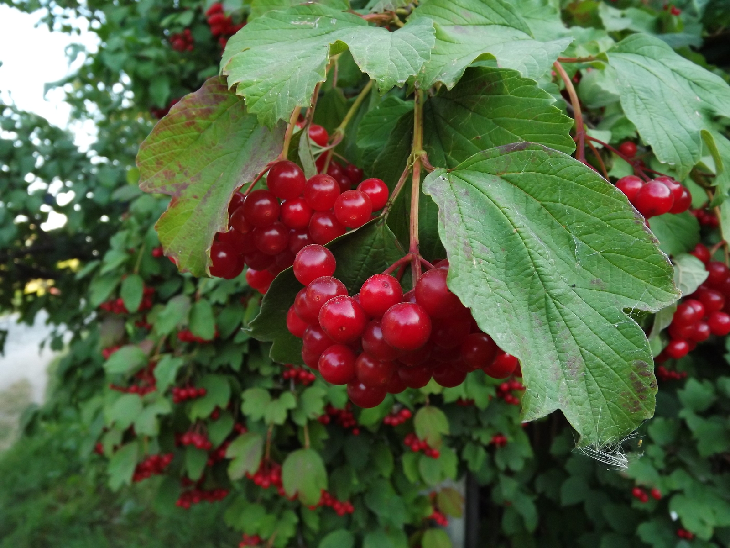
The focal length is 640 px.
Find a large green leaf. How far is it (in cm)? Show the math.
Position in the image: (555, 281)
Edges: (487, 152), (634, 426)
Size in pixels = sqrt((634 - 487)^2 + (426 - 152)^2) = 311 px
Real size: about 5.8 cm
Depth = focal length * real size / size in pixels = 640 * 5.8 / 311 = 11.9 cm
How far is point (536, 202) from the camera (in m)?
0.127
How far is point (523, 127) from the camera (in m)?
0.136
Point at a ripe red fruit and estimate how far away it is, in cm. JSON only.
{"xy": [436, 294], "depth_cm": 11.7}
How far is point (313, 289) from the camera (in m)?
0.125
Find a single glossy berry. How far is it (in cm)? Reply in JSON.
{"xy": [406, 326], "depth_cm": 11.4}
